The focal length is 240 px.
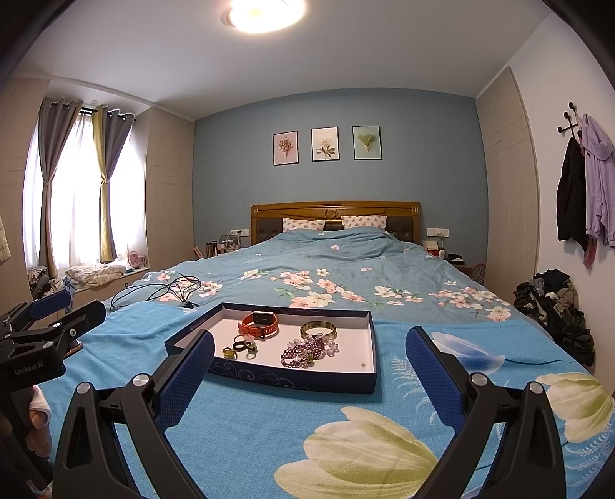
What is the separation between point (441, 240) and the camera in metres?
2.198

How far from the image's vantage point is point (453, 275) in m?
1.031

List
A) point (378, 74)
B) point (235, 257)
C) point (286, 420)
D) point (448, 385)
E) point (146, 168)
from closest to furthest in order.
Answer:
point (448, 385), point (286, 420), point (235, 257), point (378, 74), point (146, 168)

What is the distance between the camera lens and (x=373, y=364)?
26.8cm

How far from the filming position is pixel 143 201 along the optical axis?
2.030 meters

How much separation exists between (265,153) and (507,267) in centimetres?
281.9

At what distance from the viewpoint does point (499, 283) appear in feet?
5.862

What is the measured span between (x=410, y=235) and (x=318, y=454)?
89.64 inches

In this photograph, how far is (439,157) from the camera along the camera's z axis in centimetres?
201.6

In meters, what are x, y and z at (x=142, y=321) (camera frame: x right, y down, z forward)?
(-0.362, 0.121, 0.410)

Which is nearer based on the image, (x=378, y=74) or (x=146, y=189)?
(x=378, y=74)

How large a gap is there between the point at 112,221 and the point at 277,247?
6.307ft

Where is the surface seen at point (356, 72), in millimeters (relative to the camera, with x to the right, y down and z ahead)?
(480, -1932, 1737)

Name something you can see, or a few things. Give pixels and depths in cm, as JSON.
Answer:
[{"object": "blanket", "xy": [245, 434], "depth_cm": 18.2}]

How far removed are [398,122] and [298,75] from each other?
1160 mm

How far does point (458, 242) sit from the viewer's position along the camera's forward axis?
2.153 meters

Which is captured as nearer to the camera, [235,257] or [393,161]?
[235,257]

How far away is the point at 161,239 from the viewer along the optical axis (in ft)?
7.652
